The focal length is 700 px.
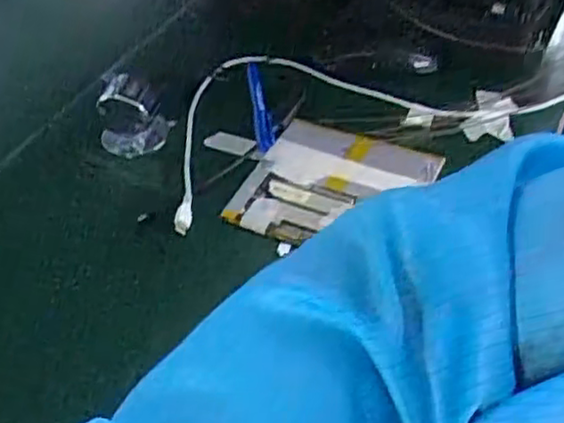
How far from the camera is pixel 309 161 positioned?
1.763ft

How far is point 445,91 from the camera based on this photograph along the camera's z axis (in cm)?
62.4

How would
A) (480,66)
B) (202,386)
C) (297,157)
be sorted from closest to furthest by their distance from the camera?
(202,386) < (297,157) < (480,66)

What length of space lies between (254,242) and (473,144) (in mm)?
203

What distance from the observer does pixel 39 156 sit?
0.547 meters

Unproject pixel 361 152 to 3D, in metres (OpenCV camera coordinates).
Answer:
(0.062, -0.046, 0.549)

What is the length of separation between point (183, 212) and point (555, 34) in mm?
363

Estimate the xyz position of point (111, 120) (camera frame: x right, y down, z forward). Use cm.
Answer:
(-13.5, -7.2, 55.7)

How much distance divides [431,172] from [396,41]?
0.135 metres

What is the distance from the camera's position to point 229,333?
24.7cm

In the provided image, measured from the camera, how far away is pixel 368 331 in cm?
25.3

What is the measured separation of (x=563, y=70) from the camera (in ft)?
2.051

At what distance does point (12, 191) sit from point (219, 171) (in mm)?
157

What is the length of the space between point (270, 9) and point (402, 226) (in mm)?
557

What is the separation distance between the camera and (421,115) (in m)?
0.566

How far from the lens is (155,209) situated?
0.517 meters

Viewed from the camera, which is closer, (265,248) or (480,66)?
(265,248)

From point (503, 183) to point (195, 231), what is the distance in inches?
10.38

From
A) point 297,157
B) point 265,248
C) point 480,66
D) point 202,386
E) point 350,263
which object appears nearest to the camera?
point 202,386

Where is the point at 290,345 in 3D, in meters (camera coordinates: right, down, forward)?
(0.003, 0.048, 0.249)

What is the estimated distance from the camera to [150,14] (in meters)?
0.868

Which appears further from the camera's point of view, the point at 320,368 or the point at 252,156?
the point at 252,156

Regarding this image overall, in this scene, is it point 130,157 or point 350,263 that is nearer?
point 350,263
